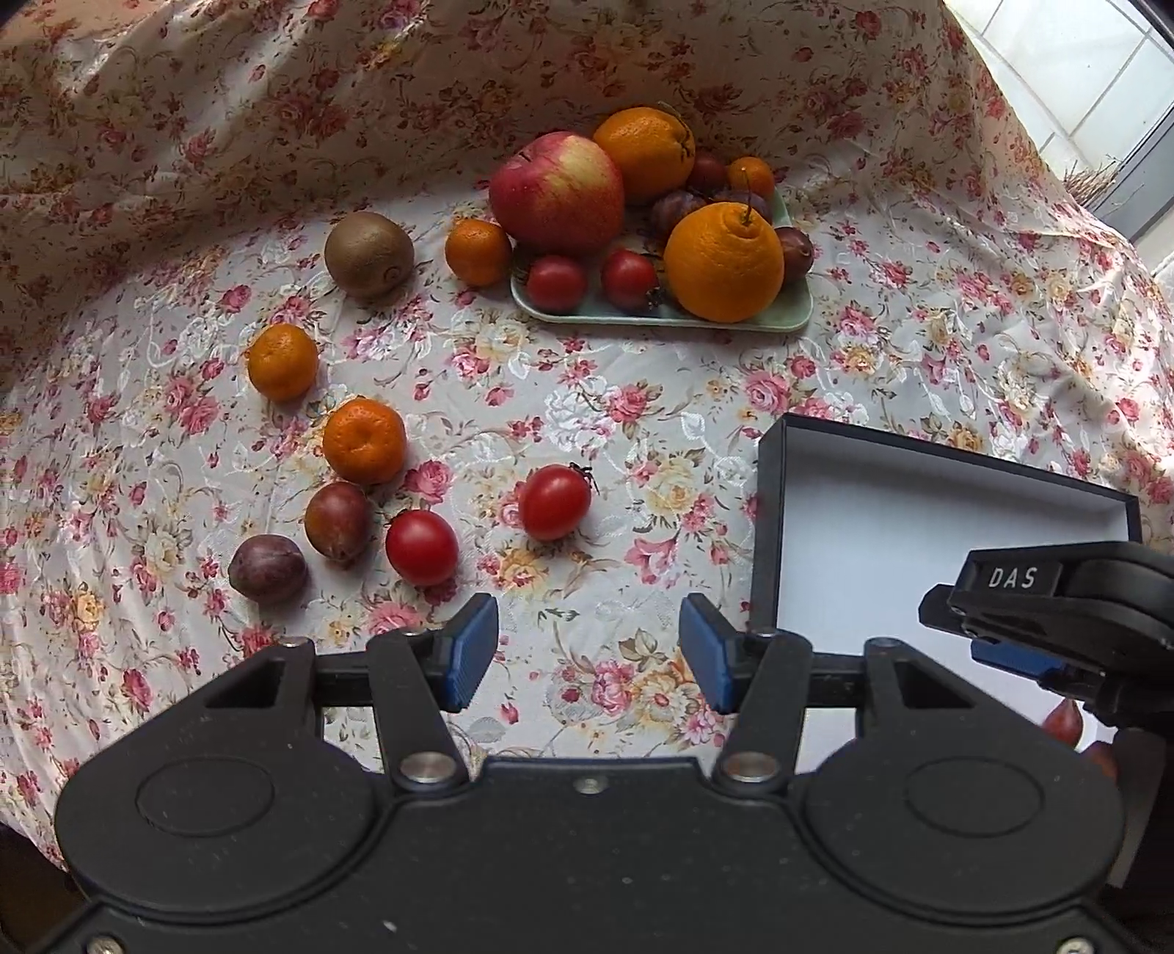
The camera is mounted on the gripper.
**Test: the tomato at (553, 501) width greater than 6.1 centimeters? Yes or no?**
No

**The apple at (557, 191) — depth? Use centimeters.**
About 25.9 centimeters

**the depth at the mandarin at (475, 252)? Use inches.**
About 11.3 inches

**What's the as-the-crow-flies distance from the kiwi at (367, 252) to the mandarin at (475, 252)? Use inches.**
About 2.5 inches

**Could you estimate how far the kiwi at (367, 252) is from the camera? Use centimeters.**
About 27.5 centimeters

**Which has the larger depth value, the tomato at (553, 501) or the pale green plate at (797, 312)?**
The pale green plate

